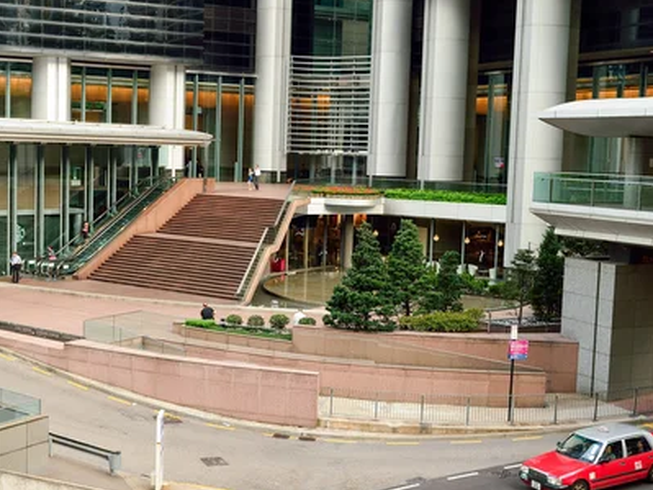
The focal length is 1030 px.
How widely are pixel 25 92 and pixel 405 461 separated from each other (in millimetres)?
43638

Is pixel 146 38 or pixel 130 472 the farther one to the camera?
pixel 146 38

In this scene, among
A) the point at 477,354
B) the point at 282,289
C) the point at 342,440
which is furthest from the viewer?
the point at 282,289

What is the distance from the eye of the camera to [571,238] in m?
35.4

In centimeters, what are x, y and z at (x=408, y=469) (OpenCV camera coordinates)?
(199, 548, 2540)

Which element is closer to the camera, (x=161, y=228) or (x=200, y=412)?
(x=200, y=412)

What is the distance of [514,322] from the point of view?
119ft

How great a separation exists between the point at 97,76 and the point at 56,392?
126 feet

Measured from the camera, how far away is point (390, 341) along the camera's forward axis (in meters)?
33.0

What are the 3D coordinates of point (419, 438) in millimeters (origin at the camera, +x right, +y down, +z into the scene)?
(2539, 5275, 28419)

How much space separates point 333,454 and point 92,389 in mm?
8010

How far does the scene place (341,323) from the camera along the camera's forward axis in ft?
111

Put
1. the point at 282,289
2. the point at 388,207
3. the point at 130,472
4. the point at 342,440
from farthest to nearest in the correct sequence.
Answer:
the point at 388,207 > the point at 282,289 > the point at 342,440 > the point at 130,472

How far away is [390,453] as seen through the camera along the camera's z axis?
1059 inches

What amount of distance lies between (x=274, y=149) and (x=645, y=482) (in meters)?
47.7

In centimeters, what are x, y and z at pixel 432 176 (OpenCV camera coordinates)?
(598, -388, 5870)

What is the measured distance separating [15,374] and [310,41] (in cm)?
4233

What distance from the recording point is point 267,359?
31991mm

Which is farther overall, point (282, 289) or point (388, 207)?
point (388, 207)

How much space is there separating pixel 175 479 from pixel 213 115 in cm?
4820

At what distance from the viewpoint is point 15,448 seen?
2127 cm

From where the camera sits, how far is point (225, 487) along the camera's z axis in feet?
77.5

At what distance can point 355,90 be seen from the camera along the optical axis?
64837 mm
